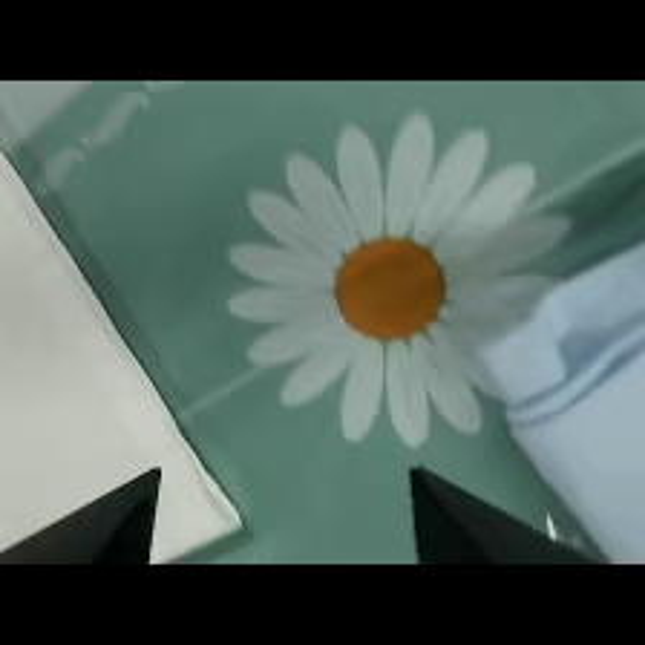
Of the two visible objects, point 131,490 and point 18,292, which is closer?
point 131,490

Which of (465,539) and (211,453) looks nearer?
(465,539)

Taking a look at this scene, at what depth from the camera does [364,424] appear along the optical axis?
270 millimetres

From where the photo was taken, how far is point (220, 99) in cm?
25.6

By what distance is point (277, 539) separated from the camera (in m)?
0.298

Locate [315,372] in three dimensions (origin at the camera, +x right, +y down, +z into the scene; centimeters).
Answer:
(1.4, 0.6, 26.9)

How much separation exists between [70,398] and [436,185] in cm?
18.9

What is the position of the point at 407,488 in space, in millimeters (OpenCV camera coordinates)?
(53, 54, 272)

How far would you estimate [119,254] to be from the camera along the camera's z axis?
0.284m

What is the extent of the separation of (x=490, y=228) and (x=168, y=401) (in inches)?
5.99

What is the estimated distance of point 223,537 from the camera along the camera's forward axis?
0.304m

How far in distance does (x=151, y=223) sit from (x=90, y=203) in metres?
0.029

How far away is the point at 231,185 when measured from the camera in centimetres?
26.1

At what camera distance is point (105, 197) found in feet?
0.916

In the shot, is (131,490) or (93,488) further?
(93,488)

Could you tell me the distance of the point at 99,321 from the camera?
29.5 centimetres

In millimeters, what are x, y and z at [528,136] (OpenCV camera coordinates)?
(84, -75, 223)

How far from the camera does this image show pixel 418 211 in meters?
0.241

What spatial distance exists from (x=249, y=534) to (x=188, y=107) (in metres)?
0.185

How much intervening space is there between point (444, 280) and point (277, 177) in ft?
0.245

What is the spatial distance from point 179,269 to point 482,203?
0.401 ft
